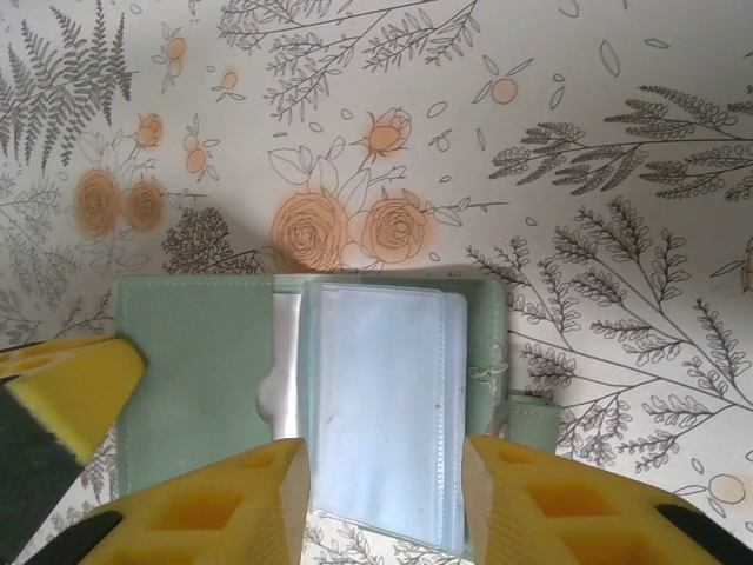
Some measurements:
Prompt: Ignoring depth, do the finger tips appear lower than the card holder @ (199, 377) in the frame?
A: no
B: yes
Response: B

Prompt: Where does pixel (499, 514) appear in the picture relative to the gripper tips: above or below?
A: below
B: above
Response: A

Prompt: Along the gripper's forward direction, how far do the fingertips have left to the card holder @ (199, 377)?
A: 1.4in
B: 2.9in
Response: B

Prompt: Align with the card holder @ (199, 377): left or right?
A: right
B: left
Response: B

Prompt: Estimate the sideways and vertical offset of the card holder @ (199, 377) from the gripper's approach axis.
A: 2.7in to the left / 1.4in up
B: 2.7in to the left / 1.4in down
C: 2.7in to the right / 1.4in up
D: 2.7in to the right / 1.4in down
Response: B

